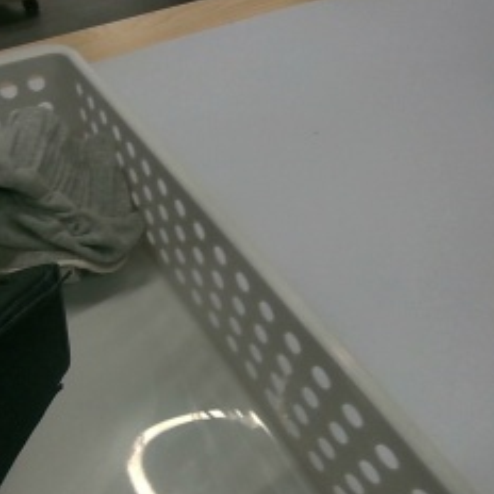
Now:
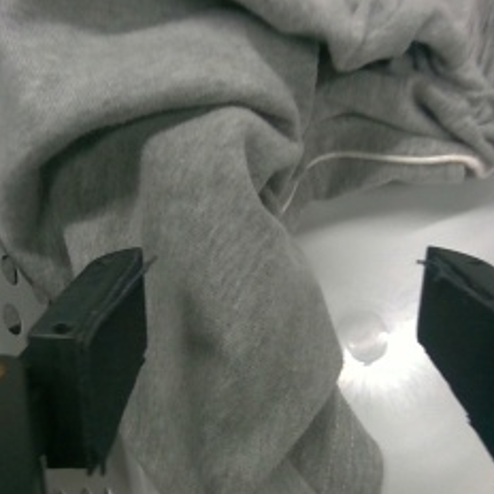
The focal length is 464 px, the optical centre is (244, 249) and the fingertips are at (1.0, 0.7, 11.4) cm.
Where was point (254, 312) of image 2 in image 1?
out of view
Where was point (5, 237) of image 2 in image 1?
out of view
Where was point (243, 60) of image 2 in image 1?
out of view
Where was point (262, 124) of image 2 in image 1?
out of view
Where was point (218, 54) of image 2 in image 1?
out of view
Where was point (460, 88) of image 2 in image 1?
[51, 212]
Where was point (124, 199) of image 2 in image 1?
out of view
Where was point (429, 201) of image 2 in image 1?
[73, 296]
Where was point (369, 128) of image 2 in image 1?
out of view
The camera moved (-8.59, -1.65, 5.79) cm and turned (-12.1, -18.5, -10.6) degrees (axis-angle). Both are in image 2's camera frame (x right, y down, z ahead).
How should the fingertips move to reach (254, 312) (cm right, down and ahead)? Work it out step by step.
Same point in image 1: out of view, so can't triangulate
Depth: about 11.1 cm
Right of the camera = (x - centre x) * depth / focal length = (254 - 244) * 11.1 / 464 = 0.2 cm
Down from the camera = (y - centre y) * depth / focal length = (312 - 249) * 11.1 / 464 = 1.5 cm
Offset = (right, down, depth) - fingertips = (0.2, 1.5, 11.1) - (1.0, 0.7, 11.4) = (-0.8, 0.8, -0.3) cm
Between the fingers? yes
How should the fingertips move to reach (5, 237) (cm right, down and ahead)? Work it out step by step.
Same point in image 1: out of view, so can't triangulate
Depth: about 12.5 cm
Right of the camera = (x - centre x) * depth / focal length = (5 - 244) * 12.5 / 464 = -6.4 cm
Down from the camera = (y - centre y) * depth / focal length = (237 - 249) * 12.5 / 464 = -0.3 cm
Offset = (right, down, depth) - fingertips = (-6.4, -0.3, 12.5) - (1.0, 0.7, 11.4) = (-7.4, -1.0, 1.1) cm
Between the fingers? no
